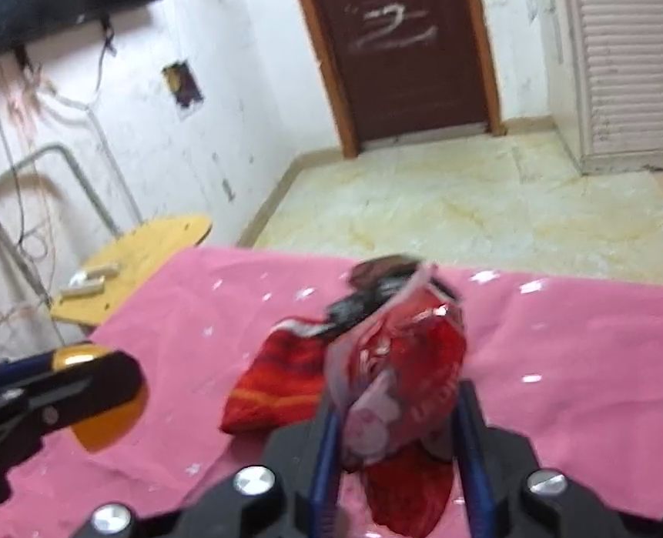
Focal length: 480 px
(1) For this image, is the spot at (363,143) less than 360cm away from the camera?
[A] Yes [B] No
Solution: A
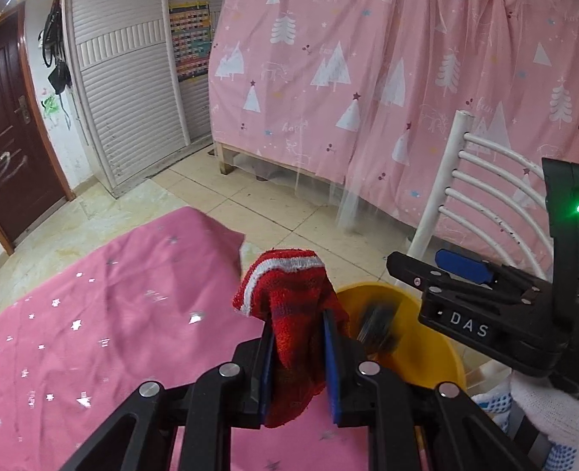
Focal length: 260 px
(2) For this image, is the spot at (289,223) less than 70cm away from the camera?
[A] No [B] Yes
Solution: A
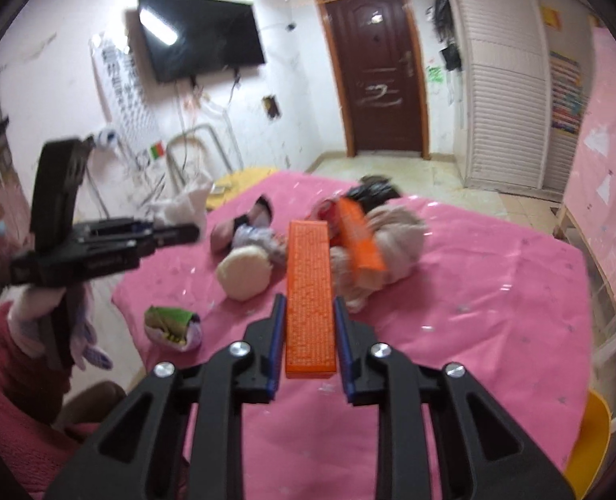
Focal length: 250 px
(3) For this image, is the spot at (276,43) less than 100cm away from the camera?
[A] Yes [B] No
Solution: B
